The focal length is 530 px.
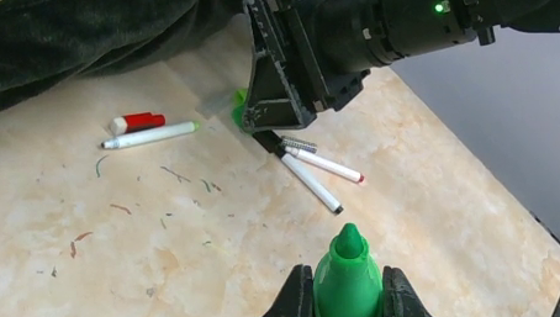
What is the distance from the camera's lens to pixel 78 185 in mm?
382

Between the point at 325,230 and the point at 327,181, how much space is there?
0.057 metres

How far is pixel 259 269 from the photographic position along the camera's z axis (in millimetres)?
404

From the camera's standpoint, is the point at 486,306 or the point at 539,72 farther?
the point at 539,72

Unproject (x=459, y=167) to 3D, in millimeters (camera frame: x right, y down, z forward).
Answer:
(218, 10, 626)

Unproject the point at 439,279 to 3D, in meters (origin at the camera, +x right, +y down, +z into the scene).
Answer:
(0.152, 0.115, 0.486)

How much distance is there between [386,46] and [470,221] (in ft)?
0.931

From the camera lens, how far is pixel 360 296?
0.381ft

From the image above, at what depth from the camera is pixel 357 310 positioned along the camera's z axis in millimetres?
116

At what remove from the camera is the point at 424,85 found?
2.462 feet

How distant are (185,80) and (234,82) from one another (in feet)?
0.168

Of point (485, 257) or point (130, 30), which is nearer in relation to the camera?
point (130, 30)

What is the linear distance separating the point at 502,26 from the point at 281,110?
18.2cm

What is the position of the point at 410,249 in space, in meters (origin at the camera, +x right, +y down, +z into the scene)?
(0.124, 0.087, 0.493)

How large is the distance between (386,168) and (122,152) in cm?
26.7

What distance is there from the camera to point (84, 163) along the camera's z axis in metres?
0.397

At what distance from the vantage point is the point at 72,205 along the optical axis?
371mm

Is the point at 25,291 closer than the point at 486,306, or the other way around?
the point at 25,291

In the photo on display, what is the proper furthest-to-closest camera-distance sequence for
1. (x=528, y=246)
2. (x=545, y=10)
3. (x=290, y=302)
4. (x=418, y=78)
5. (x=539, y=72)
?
1. (x=418, y=78)
2. (x=539, y=72)
3. (x=528, y=246)
4. (x=545, y=10)
5. (x=290, y=302)

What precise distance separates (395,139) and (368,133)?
39 mm

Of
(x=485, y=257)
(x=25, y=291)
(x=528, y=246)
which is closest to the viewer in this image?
(x=25, y=291)

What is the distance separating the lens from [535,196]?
0.703 meters

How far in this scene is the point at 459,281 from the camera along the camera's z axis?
496 millimetres
